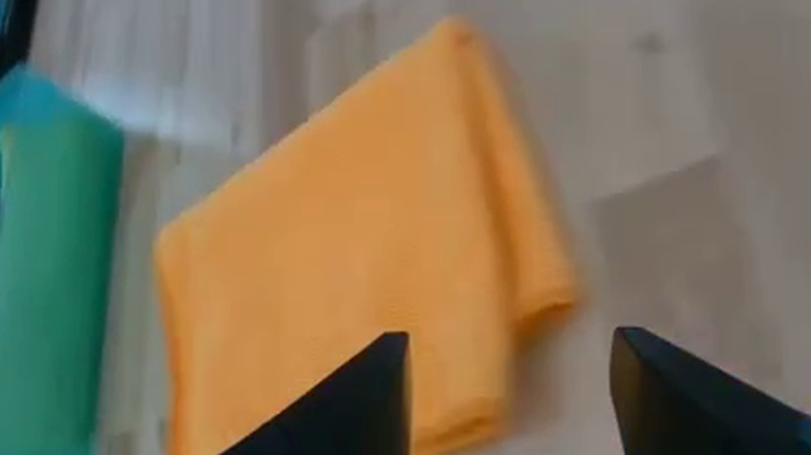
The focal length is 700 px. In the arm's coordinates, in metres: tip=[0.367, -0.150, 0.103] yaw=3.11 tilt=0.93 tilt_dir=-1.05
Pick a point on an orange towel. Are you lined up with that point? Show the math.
Orange towel: pixel (462, 362)
Spot straight below the gripper: (713, 435)
Error right in the image ~ -0.071 m
Error up in the image ~ 0.027 m
Image right, in the arm's axes = (cos(yaw), sin(yaw)) = (cos(3.11), sin(3.11)) = (-1.000, 0.032)
Image up, in the arm's axes = (-sin(yaw), cos(yaw)) = (-0.032, -1.000)
Move = error right * image right + error up * image up = -0.071 * (-1.000, 0.032) + 0.027 * (-0.032, -1.000) = (0.070, -0.029) m
Goal = tip + move = (0.367, -0.150) + (0.070, -0.029) = (0.437, -0.179) m
Length of the move = sqrt(0.070**2 + (-0.029)**2) = 0.076 m
Lined up (within 0.02 m)? 0.076 >= 0.02, so no
